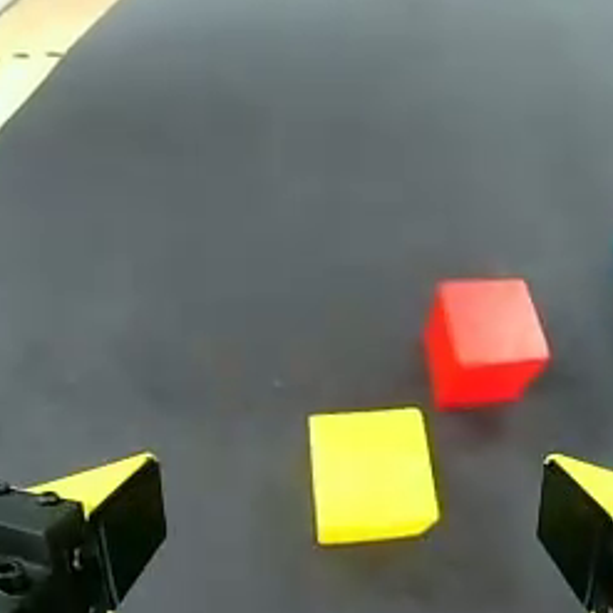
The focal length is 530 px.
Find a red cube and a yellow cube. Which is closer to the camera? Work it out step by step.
Red cube: pixel (485, 333), depth ~ 15.1 cm
Yellow cube: pixel (373, 490), depth ~ 11.9 cm
Depths: 11.9 < 15.1
Closer to the camera: yellow cube
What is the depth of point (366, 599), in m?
0.127
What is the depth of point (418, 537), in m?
0.140
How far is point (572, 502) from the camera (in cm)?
8.6
